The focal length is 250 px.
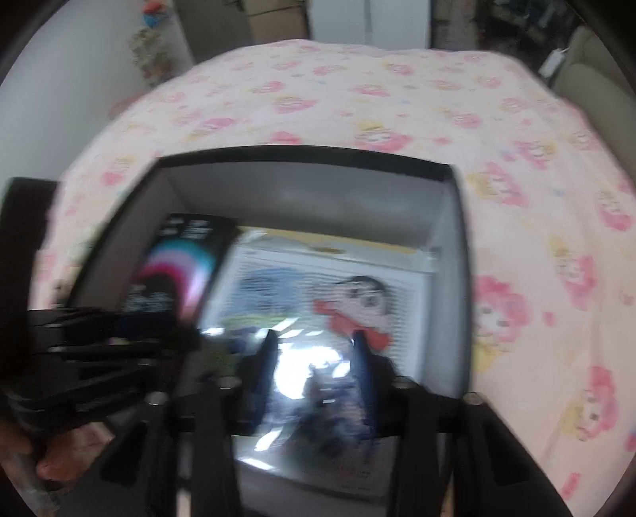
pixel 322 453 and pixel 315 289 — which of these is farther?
pixel 315 289

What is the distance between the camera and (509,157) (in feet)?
0.894

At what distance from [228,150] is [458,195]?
195 millimetres

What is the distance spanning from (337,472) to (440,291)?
145mm

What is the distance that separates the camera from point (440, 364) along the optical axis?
0.129 meters

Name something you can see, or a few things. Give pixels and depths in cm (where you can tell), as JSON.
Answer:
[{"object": "pink patterned bed", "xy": [516, 139]}, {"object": "grey box", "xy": [309, 195], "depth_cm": 21.4}, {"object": "cartoon bead-art pack", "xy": [338, 302], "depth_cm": 17.8}]

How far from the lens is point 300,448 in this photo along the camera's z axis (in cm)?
13.0

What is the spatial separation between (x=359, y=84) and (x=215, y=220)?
0.460m

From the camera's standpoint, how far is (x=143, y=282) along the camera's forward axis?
8.01 inches

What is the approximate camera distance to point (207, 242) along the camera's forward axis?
8.66 inches

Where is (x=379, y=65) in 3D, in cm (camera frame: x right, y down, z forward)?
(18.1, -58.0, 49.0)

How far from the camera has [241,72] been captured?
572 millimetres

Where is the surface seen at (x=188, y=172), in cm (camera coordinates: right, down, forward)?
(-13.3, -10.4, 21.8)

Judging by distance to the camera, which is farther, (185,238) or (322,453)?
(185,238)

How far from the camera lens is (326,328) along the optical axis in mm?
170

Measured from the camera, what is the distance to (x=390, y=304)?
172 millimetres

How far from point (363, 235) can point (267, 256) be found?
98mm
